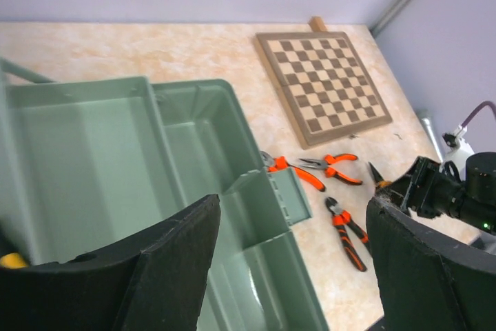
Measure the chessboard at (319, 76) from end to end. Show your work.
Actual size ≈ 28.6 cm
Opposite edges: (299, 32), (347, 135)
Size in the image = √((347 − 299)² + (135 − 32)²) = 114 px
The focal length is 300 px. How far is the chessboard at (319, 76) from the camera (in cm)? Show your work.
Depth = focal length × actual size ÷ size in the image = 300 × 28.6 ÷ 114 = 75.3 cm
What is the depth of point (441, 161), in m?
0.847
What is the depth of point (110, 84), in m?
0.346
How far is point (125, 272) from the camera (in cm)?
6.7
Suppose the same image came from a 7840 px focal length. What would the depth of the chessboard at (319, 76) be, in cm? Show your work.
Depth = focal length × actual size ÷ size in the image = 7840 × 28.6 ÷ 114 = 1966.9 cm
